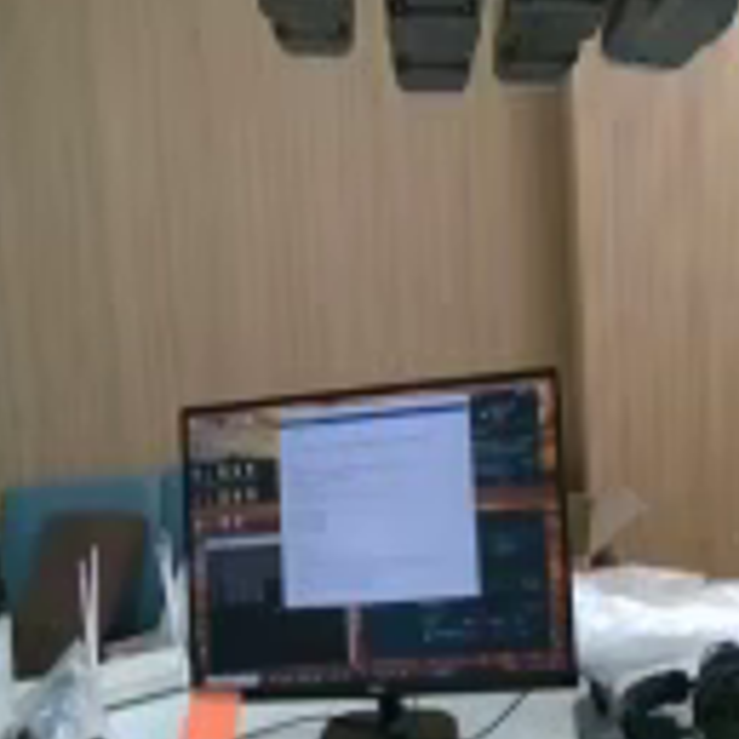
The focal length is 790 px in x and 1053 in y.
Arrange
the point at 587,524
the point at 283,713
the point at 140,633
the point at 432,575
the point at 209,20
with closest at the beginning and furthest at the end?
1. the point at 432,575
2. the point at 283,713
3. the point at 587,524
4. the point at 140,633
5. the point at 209,20

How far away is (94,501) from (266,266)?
2.680ft

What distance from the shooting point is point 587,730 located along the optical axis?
1081mm

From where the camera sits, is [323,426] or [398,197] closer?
[323,426]

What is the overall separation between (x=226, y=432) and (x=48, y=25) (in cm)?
205.2

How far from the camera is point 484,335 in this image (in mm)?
2693

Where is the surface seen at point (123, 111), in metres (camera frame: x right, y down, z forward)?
(-0.843, -0.663, 2.708)

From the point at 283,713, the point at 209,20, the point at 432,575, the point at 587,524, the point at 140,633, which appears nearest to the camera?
the point at 432,575

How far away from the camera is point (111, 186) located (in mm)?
2717

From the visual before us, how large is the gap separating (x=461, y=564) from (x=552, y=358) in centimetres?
172.8

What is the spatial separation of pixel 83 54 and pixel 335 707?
2.126m

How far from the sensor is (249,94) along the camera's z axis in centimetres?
269.2

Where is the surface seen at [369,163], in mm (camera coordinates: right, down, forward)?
(0, -526, 2685)

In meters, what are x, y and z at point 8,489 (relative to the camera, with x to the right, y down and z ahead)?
(-1.202, 0.304, 2.617)

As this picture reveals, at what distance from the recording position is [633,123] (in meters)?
2.436

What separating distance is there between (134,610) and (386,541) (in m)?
1.535

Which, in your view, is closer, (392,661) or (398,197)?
(392,661)

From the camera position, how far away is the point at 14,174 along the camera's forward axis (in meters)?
2.725

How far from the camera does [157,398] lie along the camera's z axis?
2.735 meters

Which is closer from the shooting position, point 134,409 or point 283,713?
point 283,713

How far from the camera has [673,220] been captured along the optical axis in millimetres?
2450

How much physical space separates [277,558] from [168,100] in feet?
6.291

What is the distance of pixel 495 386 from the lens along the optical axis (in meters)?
1.050
